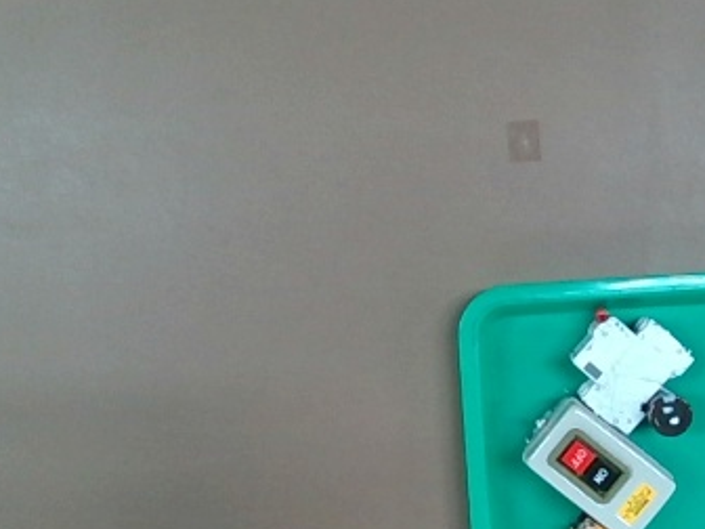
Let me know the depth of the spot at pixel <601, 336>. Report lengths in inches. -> Approximately 22.1in.
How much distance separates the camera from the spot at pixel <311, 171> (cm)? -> I'd estimate 61.9cm.
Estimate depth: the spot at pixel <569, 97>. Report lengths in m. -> I'd estimate 0.592m.
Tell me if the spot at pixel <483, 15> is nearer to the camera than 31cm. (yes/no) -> no
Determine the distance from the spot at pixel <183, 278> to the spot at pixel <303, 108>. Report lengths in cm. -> roughly 15.5cm
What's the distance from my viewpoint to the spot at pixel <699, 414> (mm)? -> The spot at pixel <699, 414> sits about 578mm away.
